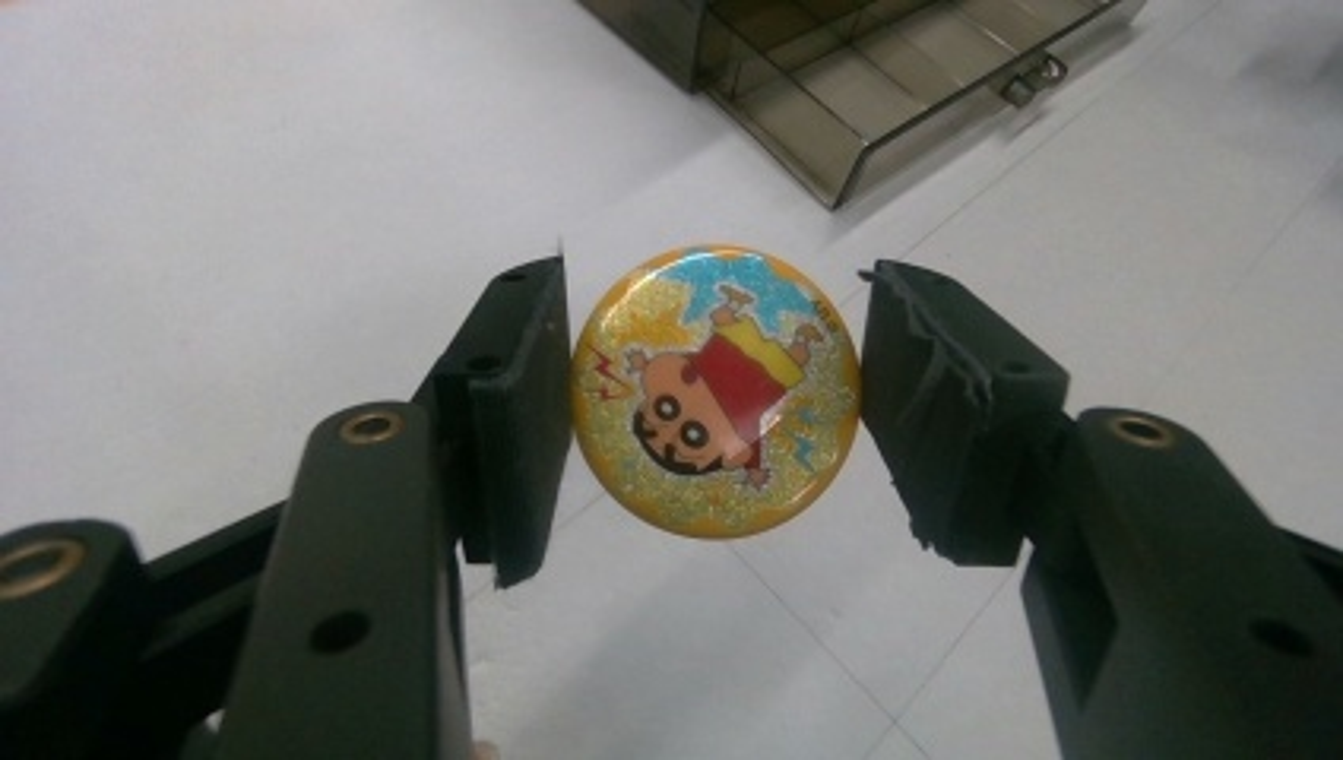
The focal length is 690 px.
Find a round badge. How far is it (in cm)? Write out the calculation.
Location: (714, 359)
Edge pixels: (714, 248), (714, 536)
Span in pixels = 536 − 248 = 288 px
Physical span ≈ 4.0 cm
Depth = focal length × physical span / span in pixels = 690 × 4.0 / 288 = 9.6 cm
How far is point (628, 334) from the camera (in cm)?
9.4
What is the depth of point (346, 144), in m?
0.245
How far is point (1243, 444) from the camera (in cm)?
22.6
